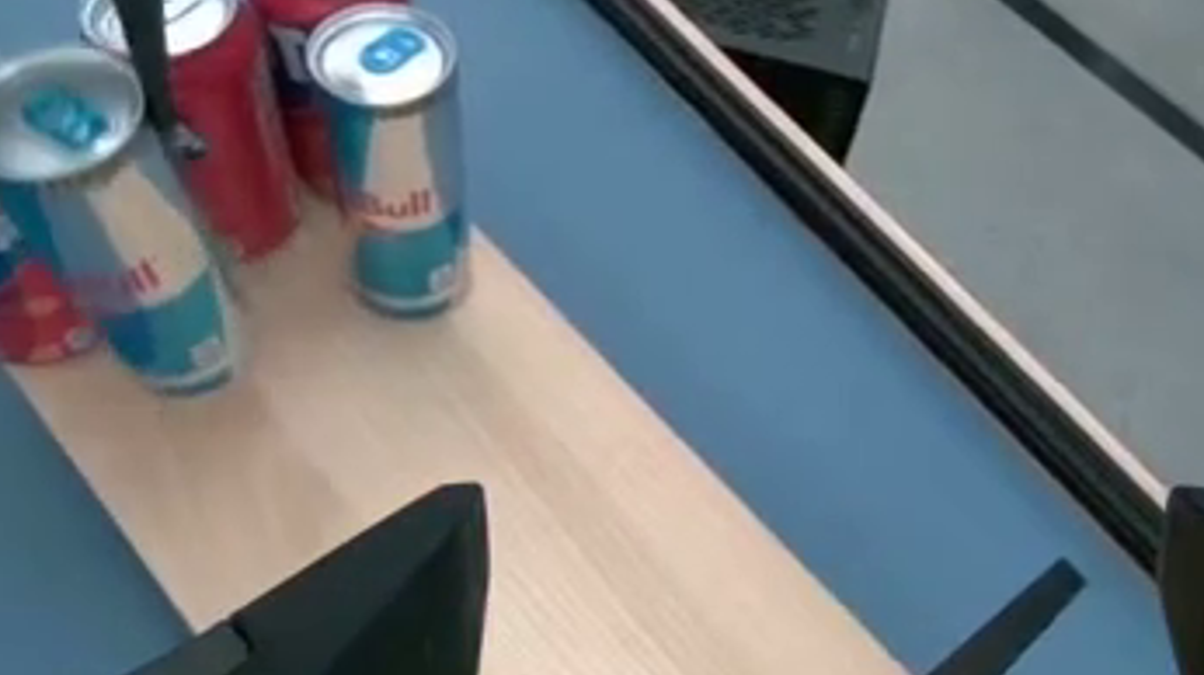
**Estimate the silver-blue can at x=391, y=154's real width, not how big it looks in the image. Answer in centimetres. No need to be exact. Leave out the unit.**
5

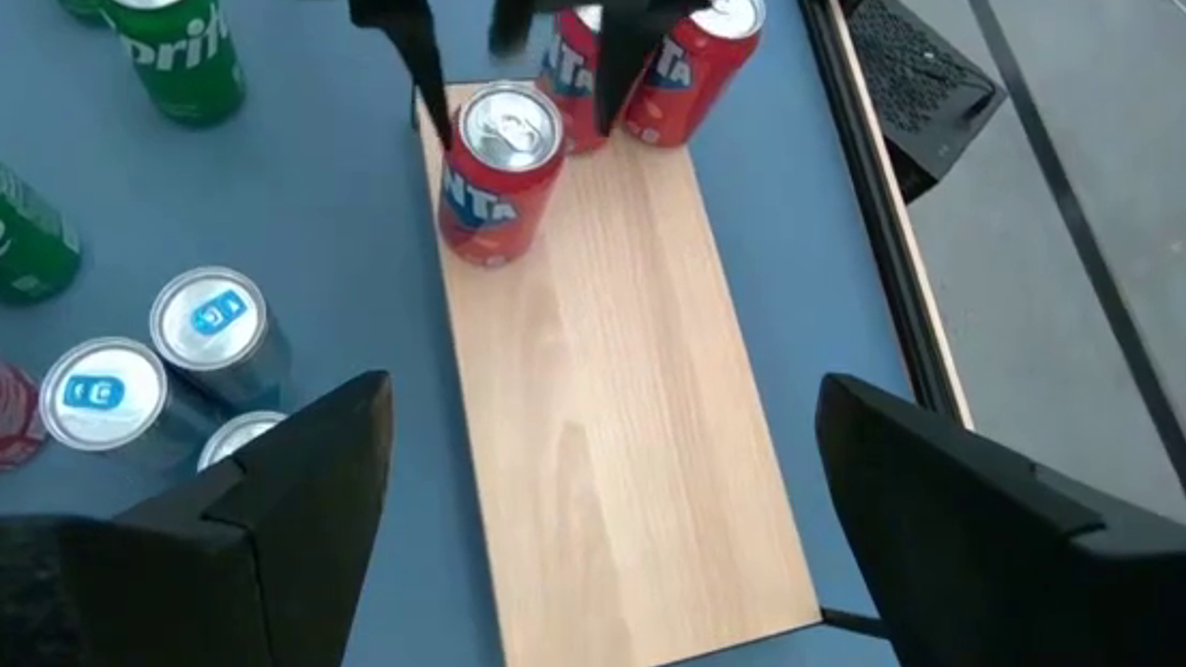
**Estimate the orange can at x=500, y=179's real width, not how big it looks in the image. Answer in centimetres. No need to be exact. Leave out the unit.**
6

